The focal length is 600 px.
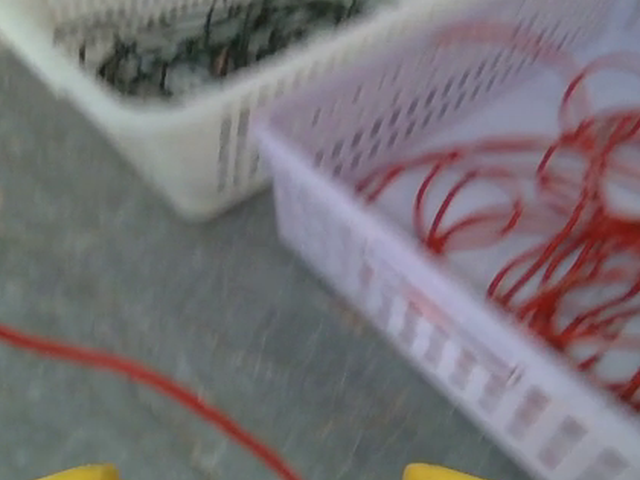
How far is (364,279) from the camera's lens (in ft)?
0.902

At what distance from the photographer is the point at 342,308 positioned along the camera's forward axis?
309 mm

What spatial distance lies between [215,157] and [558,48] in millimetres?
266

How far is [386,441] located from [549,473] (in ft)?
0.215

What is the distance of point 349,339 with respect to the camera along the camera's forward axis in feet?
0.974

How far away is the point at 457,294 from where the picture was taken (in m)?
0.214

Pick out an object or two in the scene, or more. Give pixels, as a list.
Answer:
- purple basket [436,322]

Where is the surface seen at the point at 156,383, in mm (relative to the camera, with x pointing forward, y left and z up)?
(277, 79, -69)

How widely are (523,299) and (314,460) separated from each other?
0.438 ft

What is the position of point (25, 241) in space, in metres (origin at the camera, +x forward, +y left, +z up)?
(0.336, 0.174, -0.001)

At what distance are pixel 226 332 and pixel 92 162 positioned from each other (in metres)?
0.165

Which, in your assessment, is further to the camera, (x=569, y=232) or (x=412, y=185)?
(x=412, y=185)

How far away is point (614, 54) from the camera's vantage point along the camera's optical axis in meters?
0.444

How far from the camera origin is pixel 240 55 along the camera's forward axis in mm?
433

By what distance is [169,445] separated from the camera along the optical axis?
0.257 m

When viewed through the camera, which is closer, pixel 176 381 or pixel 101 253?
pixel 176 381

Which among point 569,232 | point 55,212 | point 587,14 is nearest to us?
point 569,232

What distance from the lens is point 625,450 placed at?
0.591ft
